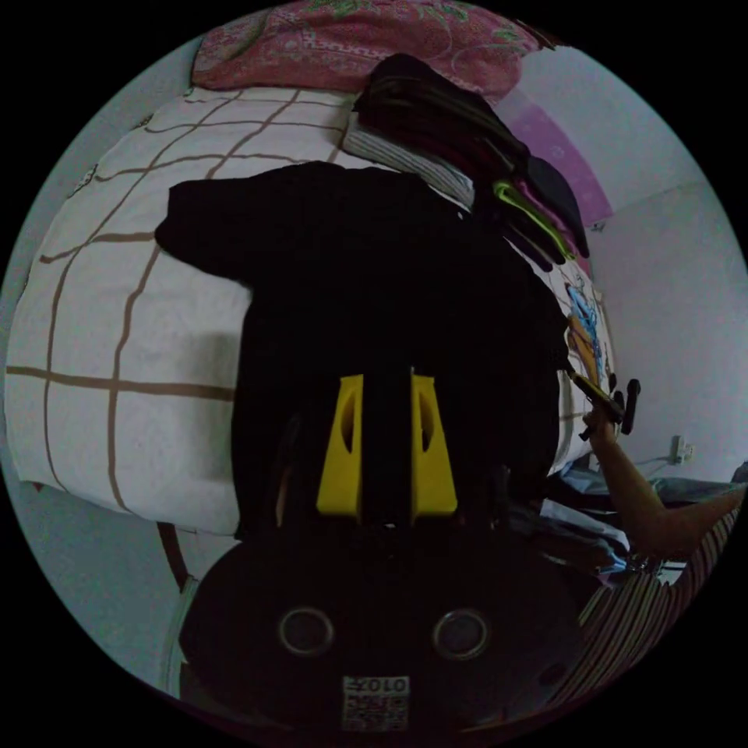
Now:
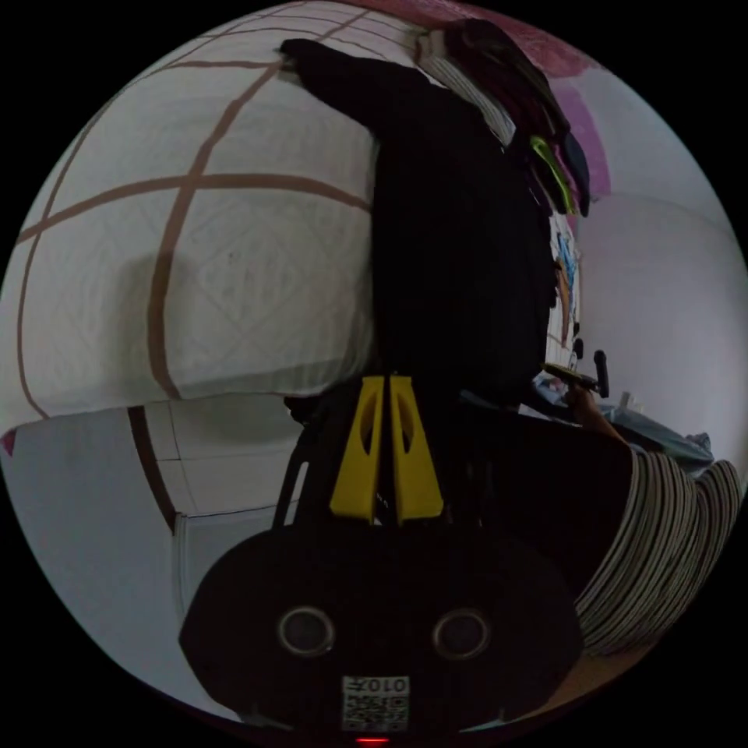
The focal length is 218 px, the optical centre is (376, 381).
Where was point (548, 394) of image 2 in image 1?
[578, 483]
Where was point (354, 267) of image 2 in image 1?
[219, 450]
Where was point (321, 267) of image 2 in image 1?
[193, 453]
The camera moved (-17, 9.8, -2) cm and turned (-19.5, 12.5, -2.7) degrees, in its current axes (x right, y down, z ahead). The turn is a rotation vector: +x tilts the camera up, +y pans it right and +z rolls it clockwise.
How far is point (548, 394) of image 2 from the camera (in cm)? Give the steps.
Same point in image 1: (578, 483)
Lens distortion: too large to triangulate
Depth by eye ≈ 69.4 cm
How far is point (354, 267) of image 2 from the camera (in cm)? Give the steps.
Same point in image 1: (219, 450)
Lens distortion: too large to triangulate
Depth by eye ≈ 16.7 cm
